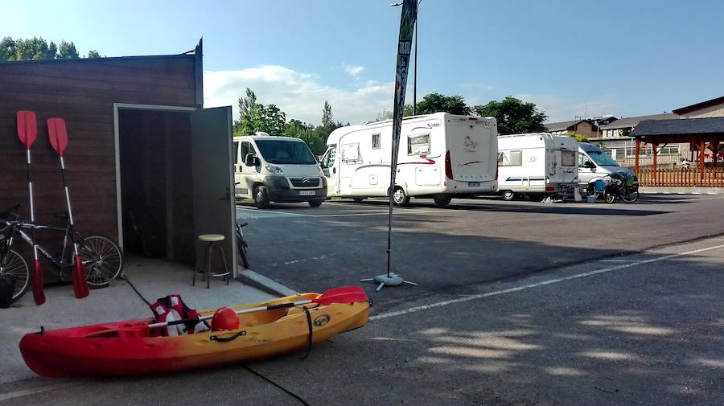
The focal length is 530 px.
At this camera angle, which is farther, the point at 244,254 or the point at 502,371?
the point at 244,254

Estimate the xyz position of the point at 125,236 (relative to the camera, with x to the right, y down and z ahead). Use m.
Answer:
(-4.34, 0.62, 9.69)

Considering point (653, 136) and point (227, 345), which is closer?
point (227, 345)

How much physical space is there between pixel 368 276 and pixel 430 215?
25.8ft

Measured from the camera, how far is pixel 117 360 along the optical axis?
360 cm

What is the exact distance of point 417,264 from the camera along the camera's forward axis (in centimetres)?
777

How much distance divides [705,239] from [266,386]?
9.90 meters

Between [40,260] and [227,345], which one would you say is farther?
[40,260]

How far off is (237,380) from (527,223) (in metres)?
10.3

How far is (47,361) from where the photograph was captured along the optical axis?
3.59 metres

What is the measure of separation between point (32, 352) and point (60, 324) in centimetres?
172

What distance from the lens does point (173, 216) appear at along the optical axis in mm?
8648

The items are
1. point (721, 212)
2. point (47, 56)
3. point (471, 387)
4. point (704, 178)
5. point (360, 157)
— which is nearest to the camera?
point (471, 387)

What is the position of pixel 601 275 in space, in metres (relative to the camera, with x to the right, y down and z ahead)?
(3.18, 0.96, 7.00)

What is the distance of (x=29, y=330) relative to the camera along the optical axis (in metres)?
4.97

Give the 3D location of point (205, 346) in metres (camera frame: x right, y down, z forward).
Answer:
(-1.11, 1.02, 3.74)

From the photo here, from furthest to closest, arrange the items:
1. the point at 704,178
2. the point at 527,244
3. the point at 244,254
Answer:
the point at 704,178, the point at 527,244, the point at 244,254

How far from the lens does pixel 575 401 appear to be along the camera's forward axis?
331 centimetres

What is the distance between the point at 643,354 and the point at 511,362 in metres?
1.08

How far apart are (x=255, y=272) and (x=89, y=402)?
3892 millimetres

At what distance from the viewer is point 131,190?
9.59 metres

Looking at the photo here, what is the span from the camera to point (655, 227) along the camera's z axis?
1182cm

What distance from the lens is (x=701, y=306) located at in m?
5.44
